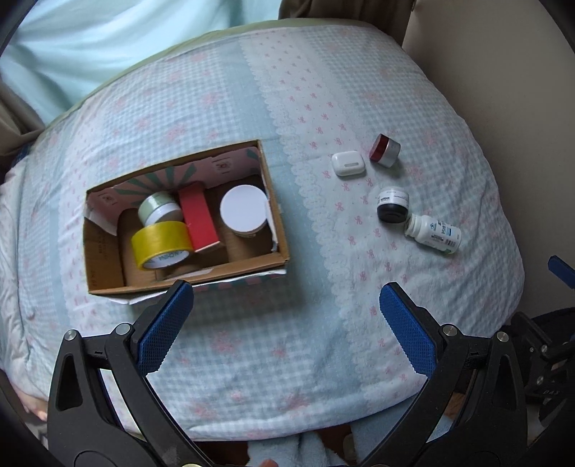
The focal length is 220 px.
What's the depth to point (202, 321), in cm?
31.2

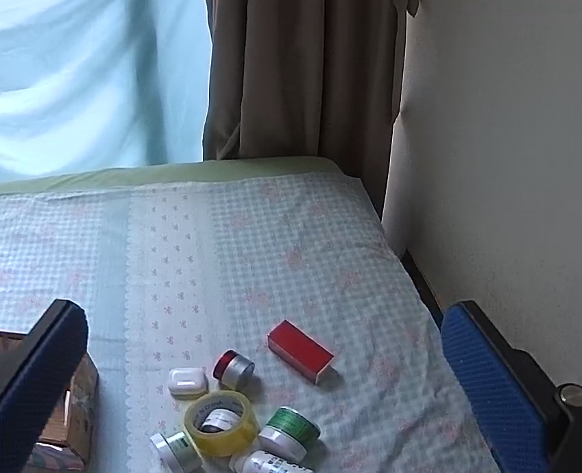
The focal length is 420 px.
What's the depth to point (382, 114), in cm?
100.0

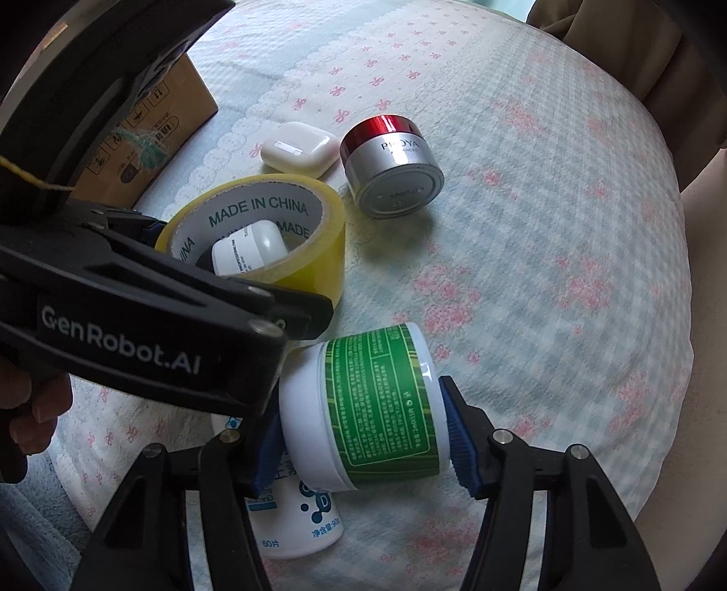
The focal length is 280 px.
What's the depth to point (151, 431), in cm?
14.3

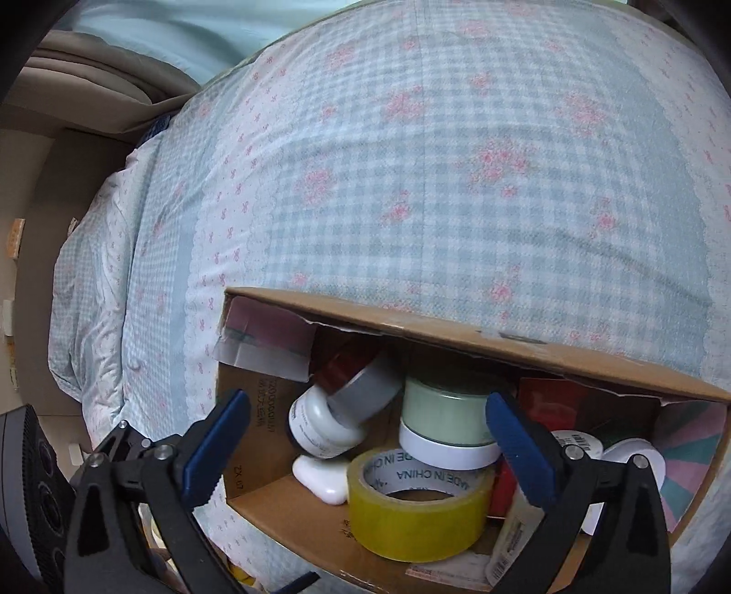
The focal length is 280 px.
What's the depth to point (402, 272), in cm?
21.2

